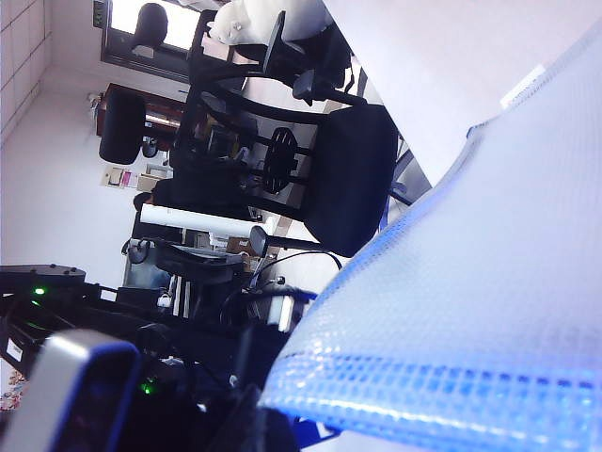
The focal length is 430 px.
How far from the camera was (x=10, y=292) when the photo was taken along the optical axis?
0.434 meters

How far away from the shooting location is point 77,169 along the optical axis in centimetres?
364.6

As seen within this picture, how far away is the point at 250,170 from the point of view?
5.431 feet

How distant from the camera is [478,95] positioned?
0.391 meters

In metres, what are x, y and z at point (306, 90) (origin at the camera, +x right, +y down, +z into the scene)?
(-0.001, -0.418, 1.338)

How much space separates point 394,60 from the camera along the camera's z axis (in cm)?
56.0

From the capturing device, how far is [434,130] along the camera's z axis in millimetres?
451

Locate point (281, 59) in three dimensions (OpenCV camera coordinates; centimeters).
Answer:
(-9.4, -62.9, 163.7)

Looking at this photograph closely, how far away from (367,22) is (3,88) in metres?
3.693

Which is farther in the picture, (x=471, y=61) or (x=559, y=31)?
(x=471, y=61)

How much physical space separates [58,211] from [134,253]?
0.754m

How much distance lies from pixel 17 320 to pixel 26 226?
134.62 inches

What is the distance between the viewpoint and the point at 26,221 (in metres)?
3.296

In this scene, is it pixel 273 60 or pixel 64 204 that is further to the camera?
pixel 64 204

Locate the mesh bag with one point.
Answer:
[470, 301]

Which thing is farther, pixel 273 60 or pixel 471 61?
pixel 273 60

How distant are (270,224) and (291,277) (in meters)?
0.652

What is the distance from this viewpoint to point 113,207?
3647mm
